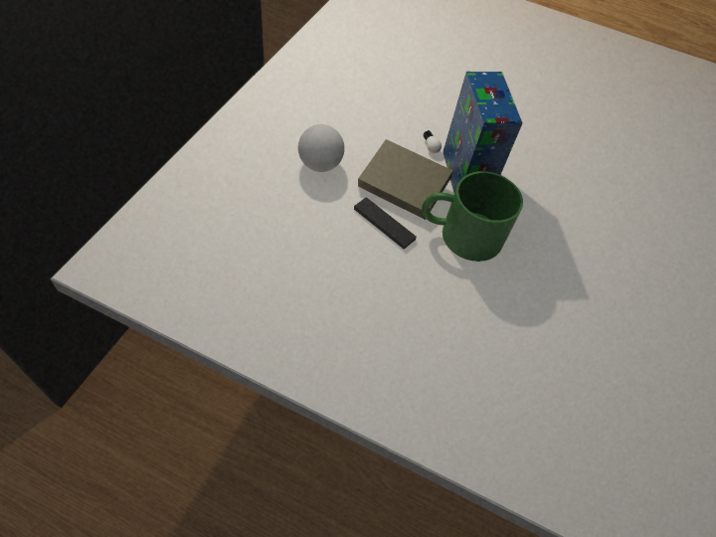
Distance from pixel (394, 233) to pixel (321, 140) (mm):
162 mm
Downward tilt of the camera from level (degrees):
55°
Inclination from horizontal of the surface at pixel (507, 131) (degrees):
90°
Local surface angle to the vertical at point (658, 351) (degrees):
90°
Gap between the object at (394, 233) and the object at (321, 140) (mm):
63 mm
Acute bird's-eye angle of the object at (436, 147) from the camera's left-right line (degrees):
70°
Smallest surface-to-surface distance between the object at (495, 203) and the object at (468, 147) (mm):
20 mm
